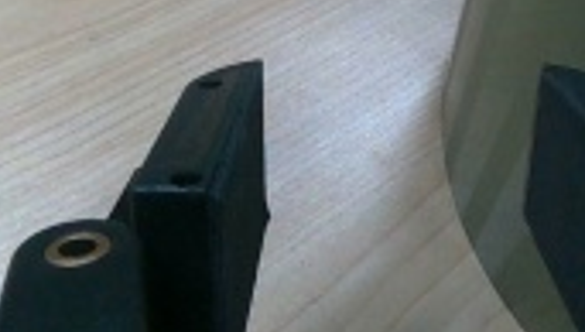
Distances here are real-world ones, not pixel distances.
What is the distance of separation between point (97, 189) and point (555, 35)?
108 mm

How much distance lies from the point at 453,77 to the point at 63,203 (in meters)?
0.093

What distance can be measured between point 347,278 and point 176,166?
9.1cm

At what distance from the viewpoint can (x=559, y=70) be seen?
3.92 inches

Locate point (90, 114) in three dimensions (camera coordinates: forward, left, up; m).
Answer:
(0.181, 0.048, 0.013)

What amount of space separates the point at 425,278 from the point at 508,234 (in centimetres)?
2.2

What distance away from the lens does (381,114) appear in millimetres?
186

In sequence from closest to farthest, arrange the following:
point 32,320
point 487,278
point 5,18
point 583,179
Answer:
point 32,320
point 583,179
point 487,278
point 5,18

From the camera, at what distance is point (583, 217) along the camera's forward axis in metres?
0.087

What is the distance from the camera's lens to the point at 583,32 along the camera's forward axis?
0.098 metres

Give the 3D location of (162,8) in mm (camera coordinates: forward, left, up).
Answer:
(197, 34, 42)

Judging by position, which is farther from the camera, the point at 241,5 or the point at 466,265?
the point at 241,5

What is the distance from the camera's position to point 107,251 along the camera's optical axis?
0.243ft

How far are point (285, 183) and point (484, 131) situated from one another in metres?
0.049

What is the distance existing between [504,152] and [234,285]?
7.3 centimetres

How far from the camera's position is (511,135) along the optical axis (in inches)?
5.34

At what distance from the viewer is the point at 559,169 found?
9.4 cm

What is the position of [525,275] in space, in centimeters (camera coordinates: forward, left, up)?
(15.4, -4.8, -2.3)

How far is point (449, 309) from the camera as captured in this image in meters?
0.164

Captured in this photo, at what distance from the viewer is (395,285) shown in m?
0.166

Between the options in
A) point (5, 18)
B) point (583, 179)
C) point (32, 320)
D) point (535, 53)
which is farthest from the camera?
point (5, 18)

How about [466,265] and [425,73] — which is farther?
[425,73]

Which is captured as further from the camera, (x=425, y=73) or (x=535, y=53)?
(x=425, y=73)
